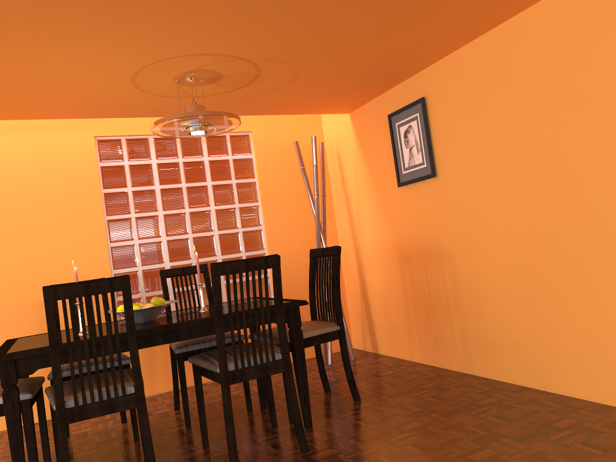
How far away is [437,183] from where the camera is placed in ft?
9.86

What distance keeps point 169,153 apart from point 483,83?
2.10 meters

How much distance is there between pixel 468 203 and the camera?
2799 millimetres

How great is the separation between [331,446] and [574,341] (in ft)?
3.73

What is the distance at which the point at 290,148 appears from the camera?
4032 mm

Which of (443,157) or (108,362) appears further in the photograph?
(443,157)

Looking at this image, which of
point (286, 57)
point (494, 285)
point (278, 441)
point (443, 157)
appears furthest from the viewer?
point (443, 157)

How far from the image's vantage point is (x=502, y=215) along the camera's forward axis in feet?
8.51

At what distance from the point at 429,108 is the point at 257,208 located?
148cm

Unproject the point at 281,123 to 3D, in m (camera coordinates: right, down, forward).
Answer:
(-0.20, -0.81, 4.02)

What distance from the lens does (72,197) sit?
11.1 feet

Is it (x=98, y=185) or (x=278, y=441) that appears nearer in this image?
(x=278, y=441)

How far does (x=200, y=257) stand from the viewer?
12.1 feet

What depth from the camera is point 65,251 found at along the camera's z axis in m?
3.33

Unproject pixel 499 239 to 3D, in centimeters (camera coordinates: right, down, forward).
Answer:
(94, 4, 263)

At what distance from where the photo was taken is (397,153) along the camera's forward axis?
10.8 feet

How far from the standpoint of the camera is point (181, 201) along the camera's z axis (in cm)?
367

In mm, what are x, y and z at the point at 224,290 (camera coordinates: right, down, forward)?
(-589, 416, 3747)

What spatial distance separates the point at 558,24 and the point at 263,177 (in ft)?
7.35

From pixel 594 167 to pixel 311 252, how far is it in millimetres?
1462

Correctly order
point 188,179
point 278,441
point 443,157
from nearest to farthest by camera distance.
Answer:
point 278,441, point 443,157, point 188,179

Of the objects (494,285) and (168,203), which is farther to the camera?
(168,203)

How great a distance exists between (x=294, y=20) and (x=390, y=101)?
1.32m
